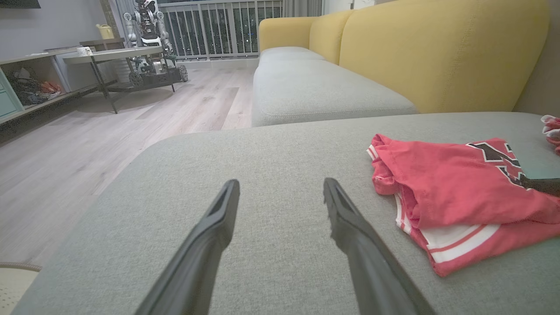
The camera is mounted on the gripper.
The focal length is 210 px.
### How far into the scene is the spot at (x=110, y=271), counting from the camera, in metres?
About 0.207 m.

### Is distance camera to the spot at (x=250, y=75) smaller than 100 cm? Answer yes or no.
no

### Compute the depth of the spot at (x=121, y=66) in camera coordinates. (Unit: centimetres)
273.5 cm from the camera.

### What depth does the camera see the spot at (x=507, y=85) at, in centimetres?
Around 63.1 cm.

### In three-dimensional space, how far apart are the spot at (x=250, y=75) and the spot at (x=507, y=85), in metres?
About 2.828 m apart.

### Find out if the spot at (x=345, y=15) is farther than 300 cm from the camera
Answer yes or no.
no

